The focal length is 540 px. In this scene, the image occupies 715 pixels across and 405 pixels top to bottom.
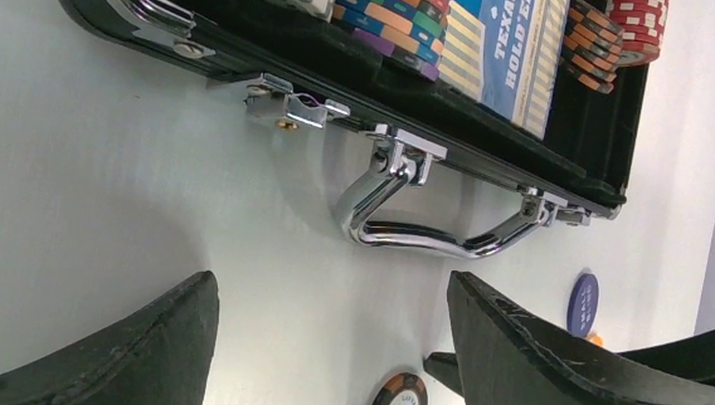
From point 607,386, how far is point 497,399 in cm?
3.6

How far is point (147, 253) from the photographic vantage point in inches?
5.39

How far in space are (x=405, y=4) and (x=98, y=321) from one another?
10.8cm

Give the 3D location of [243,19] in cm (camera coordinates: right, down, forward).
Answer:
(-2.3, -3.7, 10.9)

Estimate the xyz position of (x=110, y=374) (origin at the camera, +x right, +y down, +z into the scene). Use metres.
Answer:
(-0.038, 0.026, 0.080)

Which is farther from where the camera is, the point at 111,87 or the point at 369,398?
the point at 369,398

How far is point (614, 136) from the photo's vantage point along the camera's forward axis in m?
0.309

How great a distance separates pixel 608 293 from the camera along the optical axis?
432mm

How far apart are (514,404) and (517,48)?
15.3 cm

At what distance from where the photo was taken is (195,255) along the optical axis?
0.148 meters

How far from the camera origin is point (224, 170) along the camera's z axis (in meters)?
0.152

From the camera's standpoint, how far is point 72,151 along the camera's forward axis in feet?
0.395

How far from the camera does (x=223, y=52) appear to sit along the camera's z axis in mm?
108

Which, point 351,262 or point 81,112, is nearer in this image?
point 81,112

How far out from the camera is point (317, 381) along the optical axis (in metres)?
0.190

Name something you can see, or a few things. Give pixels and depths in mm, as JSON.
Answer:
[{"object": "blue dealer button", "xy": [582, 303], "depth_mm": 378}, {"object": "blue deck", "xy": [505, 23], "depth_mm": 202}]

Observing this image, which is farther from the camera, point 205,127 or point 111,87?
point 205,127

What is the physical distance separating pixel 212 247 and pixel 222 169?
22 millimetres
